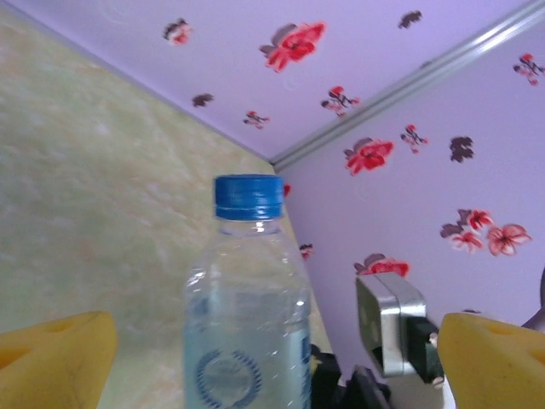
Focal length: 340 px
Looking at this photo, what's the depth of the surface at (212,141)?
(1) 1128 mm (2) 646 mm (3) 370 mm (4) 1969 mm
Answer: (2) 646 mm
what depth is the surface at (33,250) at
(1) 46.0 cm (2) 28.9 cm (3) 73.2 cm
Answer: (2) 28.9 cm
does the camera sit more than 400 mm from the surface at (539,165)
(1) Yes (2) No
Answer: (1) Yes
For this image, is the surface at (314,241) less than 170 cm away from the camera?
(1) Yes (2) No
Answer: (1) Yes
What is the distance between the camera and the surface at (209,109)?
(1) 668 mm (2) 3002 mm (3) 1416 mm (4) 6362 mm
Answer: (1) 668 mm
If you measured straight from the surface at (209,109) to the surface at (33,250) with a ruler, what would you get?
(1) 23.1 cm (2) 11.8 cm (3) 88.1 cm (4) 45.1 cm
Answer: (4) 45.1 cm
